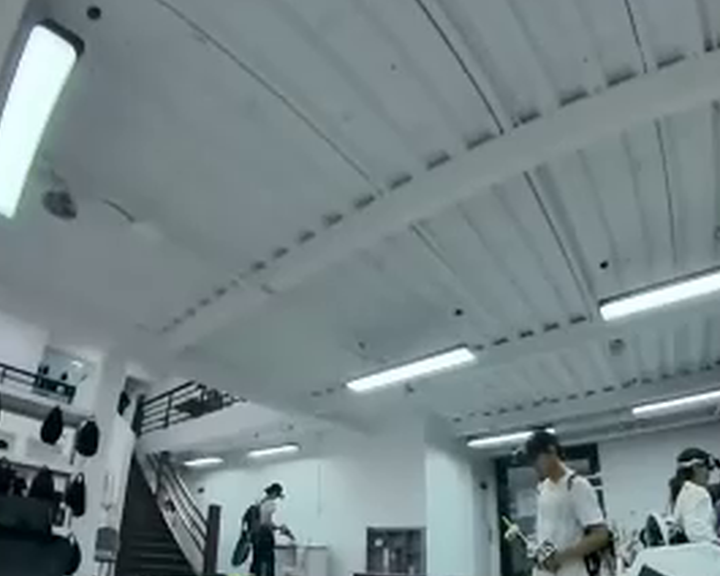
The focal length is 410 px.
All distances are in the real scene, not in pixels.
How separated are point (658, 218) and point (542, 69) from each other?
1358 mm

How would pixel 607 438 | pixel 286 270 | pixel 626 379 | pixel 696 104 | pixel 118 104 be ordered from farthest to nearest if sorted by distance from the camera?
1. pixel 607 438
2. pixel 626 379
3. pixel 286 270
4. pixel 118 104
5. pixel 696 104

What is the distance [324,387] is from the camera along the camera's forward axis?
489.3 cm

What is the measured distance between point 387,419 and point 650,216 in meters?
3.840

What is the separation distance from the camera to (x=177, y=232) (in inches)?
107.51

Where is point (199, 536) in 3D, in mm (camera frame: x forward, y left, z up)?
(4759, 2286, -3335)

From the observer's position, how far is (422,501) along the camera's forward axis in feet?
14.335

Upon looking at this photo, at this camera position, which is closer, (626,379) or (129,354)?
(129,354)

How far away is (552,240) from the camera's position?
267.1 cm

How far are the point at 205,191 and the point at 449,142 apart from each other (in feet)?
4.634

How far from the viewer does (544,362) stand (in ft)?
13.623

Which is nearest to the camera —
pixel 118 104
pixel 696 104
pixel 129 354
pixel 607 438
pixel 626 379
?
pixel 696 104

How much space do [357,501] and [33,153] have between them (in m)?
4.880

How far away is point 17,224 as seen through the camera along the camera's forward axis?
2.534m

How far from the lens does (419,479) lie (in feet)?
14.866

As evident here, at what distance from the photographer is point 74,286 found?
10.494ft

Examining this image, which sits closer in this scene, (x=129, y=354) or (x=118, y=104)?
(x=118, y=104)

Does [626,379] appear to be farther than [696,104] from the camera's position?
Yes

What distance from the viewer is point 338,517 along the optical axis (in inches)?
188.71

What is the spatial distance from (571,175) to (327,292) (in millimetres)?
1916

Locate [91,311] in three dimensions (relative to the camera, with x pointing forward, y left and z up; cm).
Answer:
(349.8, 250.2, -10.8)

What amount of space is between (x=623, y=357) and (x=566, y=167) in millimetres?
2779

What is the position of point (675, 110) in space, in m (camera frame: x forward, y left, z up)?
(1.589, -1.368, 0.872)
